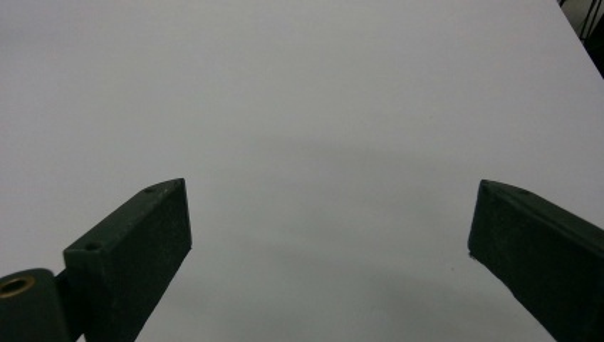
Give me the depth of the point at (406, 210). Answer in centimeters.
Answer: Around 14.6 centimeters.
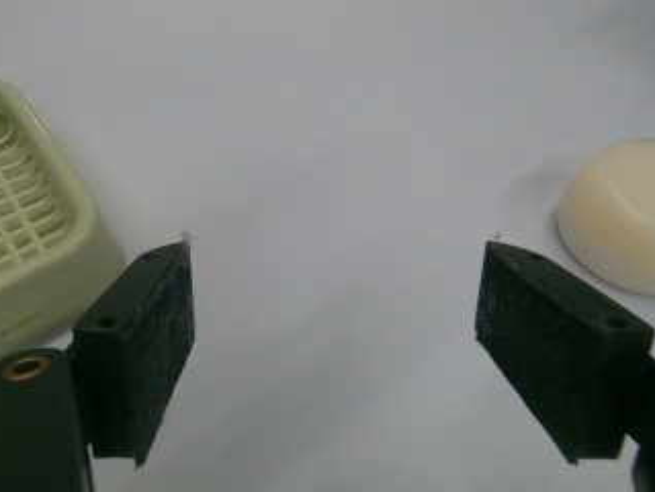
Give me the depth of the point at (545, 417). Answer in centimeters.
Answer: Around 8.2 centimeters.
